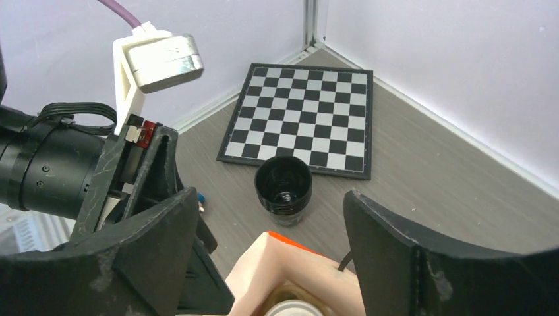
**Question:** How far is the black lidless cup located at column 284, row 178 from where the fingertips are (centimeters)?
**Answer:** 35.8

